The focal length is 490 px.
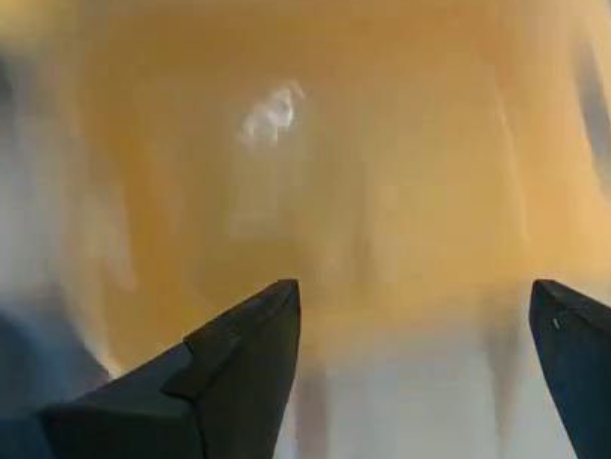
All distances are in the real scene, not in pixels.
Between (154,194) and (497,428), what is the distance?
0.20 meters

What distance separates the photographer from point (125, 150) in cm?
23.3

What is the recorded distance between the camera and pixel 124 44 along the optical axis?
23.5cm

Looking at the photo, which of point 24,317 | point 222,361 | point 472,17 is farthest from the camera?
point 472,17

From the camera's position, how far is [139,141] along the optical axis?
0.766ft

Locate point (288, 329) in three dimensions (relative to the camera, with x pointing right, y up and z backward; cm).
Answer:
(-0.3, -1.9, -9.6)

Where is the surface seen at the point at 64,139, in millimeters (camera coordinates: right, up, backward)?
(-105, 40, -232)

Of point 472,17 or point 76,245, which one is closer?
point 76,245

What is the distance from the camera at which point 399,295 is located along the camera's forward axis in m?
0.24

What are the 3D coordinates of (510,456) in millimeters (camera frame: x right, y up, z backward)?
(106, -118, -241)

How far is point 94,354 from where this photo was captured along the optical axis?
0.746ft

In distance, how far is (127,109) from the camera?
0.23 meters

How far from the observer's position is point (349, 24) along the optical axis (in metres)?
0.25

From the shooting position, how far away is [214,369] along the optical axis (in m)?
0.07

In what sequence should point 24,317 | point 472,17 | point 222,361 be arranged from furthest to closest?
point 472,17 > point 24,317 > point 222,361

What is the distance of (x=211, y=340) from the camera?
0.08 metres

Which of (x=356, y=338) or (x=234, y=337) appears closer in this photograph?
(x=234, y=337)

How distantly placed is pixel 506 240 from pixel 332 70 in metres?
0.12

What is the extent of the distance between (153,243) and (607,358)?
19.8 cm

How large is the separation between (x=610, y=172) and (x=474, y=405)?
149 millimetres

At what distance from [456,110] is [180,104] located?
13.6cm

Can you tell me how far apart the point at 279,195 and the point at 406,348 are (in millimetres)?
97
